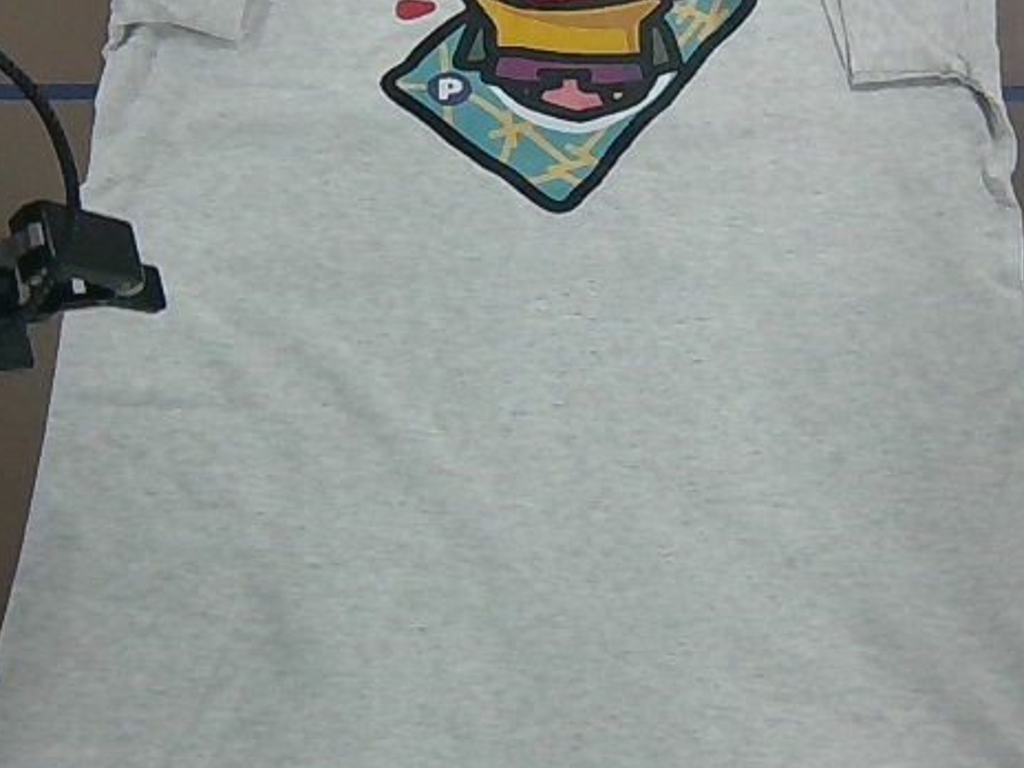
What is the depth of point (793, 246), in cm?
85.7
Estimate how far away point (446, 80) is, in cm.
89.4
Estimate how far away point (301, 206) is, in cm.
86.7
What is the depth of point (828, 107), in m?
0.890
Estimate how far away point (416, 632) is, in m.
0.785
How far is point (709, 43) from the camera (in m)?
0.908
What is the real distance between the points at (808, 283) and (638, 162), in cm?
11.9
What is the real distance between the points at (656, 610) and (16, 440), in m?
0.352
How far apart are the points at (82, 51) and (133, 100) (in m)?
0.048
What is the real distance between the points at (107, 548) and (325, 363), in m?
0.147
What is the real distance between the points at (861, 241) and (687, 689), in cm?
26.3
